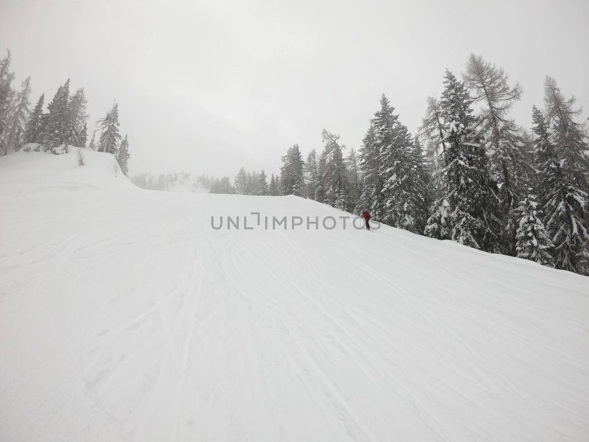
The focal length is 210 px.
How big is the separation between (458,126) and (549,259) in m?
10.2

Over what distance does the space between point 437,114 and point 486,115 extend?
3180mm

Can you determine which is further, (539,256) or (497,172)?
(497,172)

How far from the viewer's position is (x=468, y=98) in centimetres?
1516

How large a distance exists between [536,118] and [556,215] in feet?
25.2

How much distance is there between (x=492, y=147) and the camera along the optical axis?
14539mm

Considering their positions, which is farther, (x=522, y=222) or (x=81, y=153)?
(x=81, y=153)

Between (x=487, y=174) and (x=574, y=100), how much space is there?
10.7 m

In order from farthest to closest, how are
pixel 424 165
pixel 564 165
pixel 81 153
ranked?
pixel 81 153 > pixel 424 165 > pixel 564 165

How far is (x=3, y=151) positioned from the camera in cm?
3078

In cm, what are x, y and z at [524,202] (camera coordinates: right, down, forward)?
(1474, -119, 1362)

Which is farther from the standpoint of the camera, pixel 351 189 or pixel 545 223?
pixel 351 189

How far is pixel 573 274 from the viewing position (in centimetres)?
731

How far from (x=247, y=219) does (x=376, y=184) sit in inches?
594

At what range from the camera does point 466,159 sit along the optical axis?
13891 mm

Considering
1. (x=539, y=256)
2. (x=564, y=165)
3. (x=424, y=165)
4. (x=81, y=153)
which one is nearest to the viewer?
(x=539, y=256)

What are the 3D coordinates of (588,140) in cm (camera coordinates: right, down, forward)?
(2242, -611, 1625)

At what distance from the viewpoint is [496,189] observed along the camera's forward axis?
47.4ft

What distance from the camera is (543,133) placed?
1595 centimetres

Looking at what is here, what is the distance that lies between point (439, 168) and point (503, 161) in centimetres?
1208

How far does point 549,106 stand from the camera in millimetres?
16891

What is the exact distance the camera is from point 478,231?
14320 mm

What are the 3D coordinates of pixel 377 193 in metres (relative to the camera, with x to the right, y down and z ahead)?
(8.67, -2.90, 22.23)
